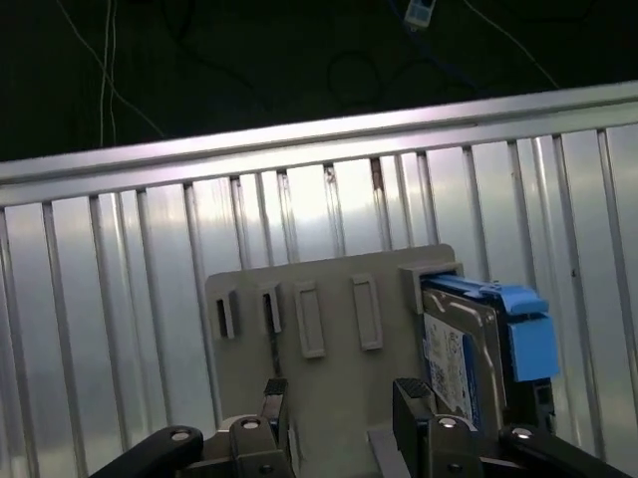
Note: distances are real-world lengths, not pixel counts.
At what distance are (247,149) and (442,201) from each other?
0.169 meters

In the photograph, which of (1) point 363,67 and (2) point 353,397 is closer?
(2) point 353,397

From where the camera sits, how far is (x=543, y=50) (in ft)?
3.750

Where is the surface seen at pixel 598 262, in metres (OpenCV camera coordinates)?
(0.240, 0.016, 0.333)

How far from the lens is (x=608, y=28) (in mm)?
1149

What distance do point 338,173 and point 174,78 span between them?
99.7 centimetres

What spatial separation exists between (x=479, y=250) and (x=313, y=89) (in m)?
0.926

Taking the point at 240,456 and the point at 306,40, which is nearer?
the point at 240,456

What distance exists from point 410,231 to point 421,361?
106 mm

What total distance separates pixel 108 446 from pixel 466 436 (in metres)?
0.327

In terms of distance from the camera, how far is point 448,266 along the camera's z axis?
287mm

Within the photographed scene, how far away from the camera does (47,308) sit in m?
0.323

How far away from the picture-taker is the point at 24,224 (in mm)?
324

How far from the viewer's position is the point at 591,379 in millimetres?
333

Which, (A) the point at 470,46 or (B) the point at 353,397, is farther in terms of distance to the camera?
(A) the point at 470,46

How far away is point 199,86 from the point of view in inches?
44.45

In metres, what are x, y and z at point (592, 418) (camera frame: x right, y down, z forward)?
(0.233, 0.149, 0.331)

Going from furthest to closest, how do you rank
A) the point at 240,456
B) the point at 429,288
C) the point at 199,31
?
the point at 199,31, the point at 429,288, the point at 240,456

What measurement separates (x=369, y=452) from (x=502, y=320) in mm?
201

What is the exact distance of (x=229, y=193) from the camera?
1.077 feet

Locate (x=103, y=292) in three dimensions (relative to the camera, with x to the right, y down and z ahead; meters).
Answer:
(-0.177, 0.041, 0.326)

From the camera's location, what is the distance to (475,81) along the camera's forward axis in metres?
1.136

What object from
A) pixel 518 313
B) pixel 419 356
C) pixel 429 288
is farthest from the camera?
pixel 419 356
